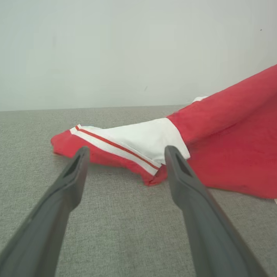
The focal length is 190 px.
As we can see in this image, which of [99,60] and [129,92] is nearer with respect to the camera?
[99,60]

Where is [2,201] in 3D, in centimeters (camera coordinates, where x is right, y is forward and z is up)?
(-14.9, 18.6, -6.9)

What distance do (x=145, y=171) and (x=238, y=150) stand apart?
0.132 m

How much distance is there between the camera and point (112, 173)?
0.239m

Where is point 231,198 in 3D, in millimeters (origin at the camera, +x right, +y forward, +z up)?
(114, 230, -74)

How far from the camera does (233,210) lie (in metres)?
0.216

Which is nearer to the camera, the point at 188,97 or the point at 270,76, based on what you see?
the point at 270,76

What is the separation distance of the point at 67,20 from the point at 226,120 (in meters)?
0.484

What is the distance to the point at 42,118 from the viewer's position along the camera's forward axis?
0.353 meters

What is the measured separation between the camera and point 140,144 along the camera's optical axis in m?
0.209

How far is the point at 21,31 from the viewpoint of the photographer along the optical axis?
0.461 metres

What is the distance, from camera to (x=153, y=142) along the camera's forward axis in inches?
8.33

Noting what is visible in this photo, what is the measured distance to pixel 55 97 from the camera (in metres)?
0.558

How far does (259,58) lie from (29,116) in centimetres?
78.5

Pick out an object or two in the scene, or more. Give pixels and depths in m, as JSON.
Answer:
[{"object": "cloth", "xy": [262, 126], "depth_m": 0.251}]

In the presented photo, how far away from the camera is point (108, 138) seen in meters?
0.211

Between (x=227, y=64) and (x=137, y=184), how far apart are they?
2.070 ft

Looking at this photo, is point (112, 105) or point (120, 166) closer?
point (120, 166)
